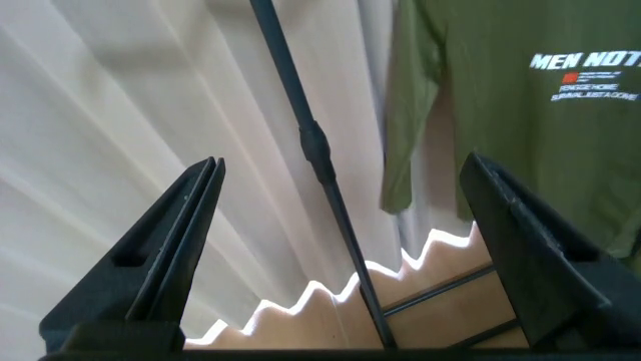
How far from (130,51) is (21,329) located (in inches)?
32.15

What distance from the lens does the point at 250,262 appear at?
0.872 metres

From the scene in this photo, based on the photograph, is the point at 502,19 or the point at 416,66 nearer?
the point at 502,19

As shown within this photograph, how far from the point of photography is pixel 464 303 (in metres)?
0.964

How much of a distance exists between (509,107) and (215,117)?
1.558 feet

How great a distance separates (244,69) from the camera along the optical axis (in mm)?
517

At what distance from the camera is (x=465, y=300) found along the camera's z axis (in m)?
0.969

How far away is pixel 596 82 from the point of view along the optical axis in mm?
378

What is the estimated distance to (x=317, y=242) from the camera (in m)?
0.882

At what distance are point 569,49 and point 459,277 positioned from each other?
80.4 cm

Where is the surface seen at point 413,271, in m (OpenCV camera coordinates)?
(0.320, 0.306, 1.078)

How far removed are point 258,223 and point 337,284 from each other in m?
0.407

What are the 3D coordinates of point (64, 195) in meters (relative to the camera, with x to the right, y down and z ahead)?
(-0.449, 0.030, 0.584)

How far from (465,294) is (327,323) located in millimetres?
435

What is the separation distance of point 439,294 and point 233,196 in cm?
70.3

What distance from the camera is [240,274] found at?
0.975 meters

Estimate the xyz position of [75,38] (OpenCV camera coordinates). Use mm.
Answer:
(-312, -181, 425)

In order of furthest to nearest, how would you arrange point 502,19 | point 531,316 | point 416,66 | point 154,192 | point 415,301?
point 415,301
point 154,192
point 416,66
point 502,19
point 531,316

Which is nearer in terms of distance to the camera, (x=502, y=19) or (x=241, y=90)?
(x=502, y=19)

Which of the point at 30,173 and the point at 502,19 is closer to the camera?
the point at 502,19

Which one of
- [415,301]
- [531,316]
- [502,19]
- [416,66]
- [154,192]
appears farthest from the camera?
[415,301]

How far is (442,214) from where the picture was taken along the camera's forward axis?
101.8 centimetres

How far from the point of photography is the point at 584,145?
1.426 feet
